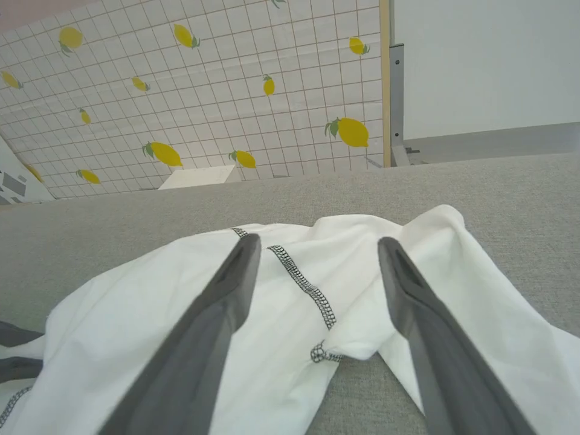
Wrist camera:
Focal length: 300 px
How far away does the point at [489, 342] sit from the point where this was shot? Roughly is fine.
15 centimeters
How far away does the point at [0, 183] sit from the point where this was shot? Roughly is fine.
120 centimeters
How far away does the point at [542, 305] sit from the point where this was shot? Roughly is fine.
17 centimeters
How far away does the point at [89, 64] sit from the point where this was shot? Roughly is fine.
83 centimeters
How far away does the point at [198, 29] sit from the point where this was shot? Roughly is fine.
73 centimeters
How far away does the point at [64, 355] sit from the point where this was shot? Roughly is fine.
18 centimeters
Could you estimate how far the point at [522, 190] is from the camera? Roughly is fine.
26 centimeters
